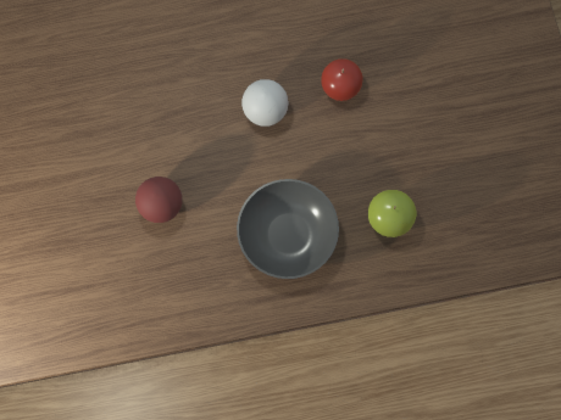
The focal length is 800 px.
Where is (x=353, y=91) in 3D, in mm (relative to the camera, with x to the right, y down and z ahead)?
(105, -171, 1148)

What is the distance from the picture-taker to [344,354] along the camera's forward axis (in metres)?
1.81

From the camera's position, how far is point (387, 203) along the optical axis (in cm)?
108.8

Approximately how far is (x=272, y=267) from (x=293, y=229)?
0.07m

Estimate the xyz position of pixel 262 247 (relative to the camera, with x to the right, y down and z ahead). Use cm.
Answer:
(-2.5, 5.4, 113.4)

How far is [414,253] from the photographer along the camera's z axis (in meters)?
1.13

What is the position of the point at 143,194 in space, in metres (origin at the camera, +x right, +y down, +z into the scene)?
(-0.190, -0.022, 1.100)

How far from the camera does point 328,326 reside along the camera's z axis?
1.82 meters

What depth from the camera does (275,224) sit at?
1.14 meters

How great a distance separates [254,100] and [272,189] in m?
0.13

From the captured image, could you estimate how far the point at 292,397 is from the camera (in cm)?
179.0

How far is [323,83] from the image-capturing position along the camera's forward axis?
1.15 metres

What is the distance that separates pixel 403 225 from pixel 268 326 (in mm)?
234

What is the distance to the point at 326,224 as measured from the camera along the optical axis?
112.8 cm

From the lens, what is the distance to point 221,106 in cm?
119.2

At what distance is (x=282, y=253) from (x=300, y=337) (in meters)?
0.72

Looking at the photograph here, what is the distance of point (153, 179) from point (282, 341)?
31.81 inches
